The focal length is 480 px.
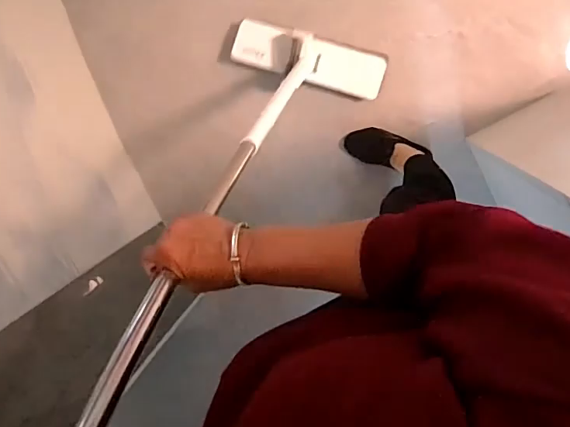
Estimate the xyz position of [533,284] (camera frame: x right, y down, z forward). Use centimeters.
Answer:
(13.2, 4.2, 23.3)

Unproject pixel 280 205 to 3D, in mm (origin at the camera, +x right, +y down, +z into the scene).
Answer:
(-12, -22, 1376)

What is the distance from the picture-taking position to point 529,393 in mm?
162

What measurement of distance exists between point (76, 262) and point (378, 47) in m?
0.910

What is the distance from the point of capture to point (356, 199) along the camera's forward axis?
4.438 ft

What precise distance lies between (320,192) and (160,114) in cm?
51.7

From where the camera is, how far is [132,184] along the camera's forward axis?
1321mm

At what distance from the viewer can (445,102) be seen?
1190mm

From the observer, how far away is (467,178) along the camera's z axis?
4.082 ft

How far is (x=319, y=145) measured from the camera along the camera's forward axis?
4.237 feet

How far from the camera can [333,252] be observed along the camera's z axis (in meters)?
0.398

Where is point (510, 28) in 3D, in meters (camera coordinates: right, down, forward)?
(0.606, -0.498, 1.125)

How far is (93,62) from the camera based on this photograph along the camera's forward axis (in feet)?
4.450

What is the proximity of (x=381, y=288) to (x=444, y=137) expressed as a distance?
970mm

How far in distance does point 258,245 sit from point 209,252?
4.7 centimetres

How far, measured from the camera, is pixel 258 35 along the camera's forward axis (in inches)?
48.53
